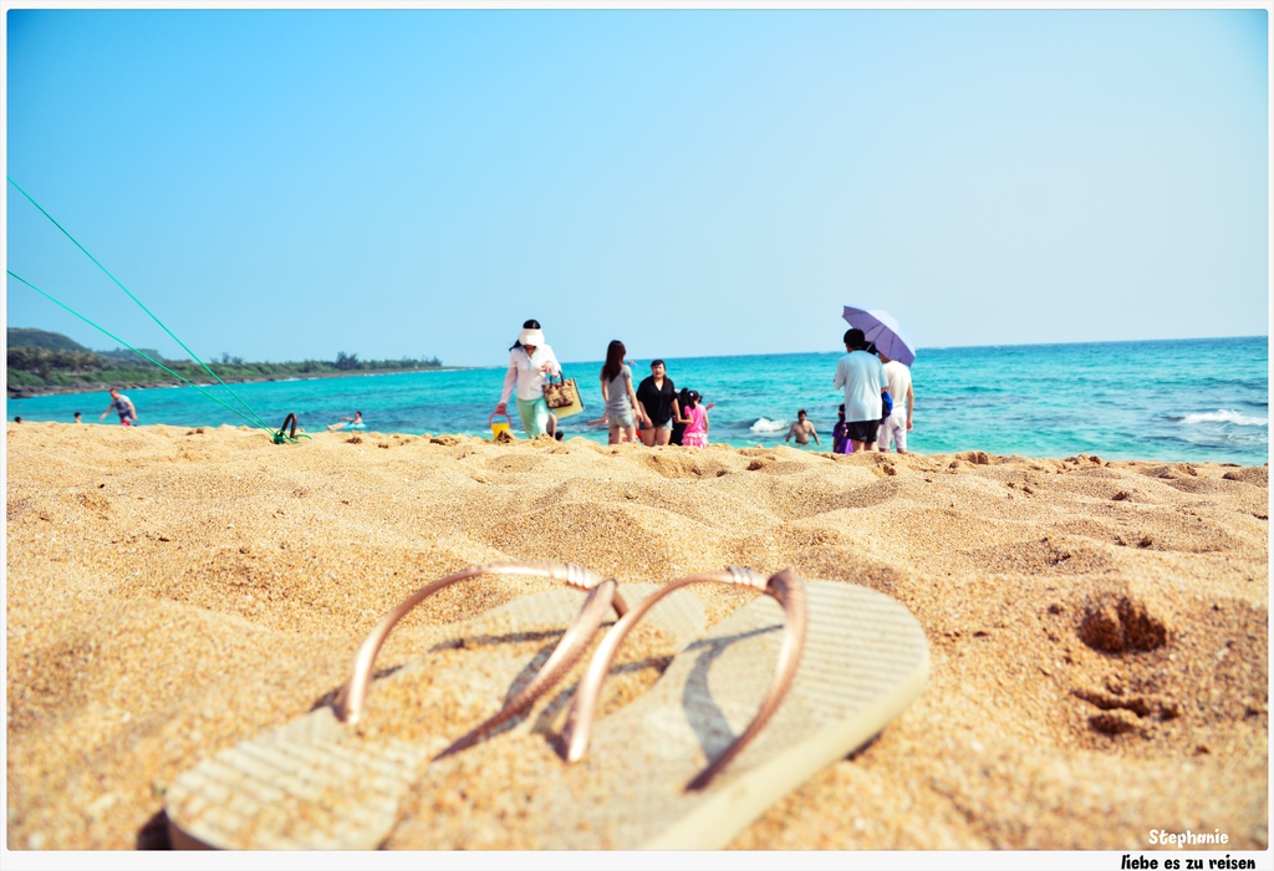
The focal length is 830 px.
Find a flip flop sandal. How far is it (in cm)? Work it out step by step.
Location: (382, 754)
Edges: (176, 846), (646, 586)
Apparent size = √((646 - 176)² + (846 - 586)²) = 537 px
Actual size ≈ 17.1 cm
Distance from the camera = focal length · actual size / apparent size = 830 · 17.1 / 537 = 26.4 cm
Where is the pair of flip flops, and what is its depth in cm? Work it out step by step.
Location: (594, 762)
Edges: (166, 808), (925, 655)
Apparent size = √((925 - 166)² + (808 - 655)²) = 774 px
Actual size ≈ 24.6 cm
Distance from the camera = focal length · actual size / apparent size = 830 · 24.6 / 774 = 26.4 cm
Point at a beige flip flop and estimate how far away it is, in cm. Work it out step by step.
Location: (689, 729)
Edges: (387, 845), (918, 631)
Apparent size = √((918 - 387)² + (845 - 631)²) = 573 px
Actual size ≈ 18.1 cm
Distance from the camera = focal length · actual size / apparent size = 830 · 18.1 / 573 = 26.2 cm
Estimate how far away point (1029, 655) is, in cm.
33.9
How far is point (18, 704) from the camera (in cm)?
31.1
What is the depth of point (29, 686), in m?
0.32
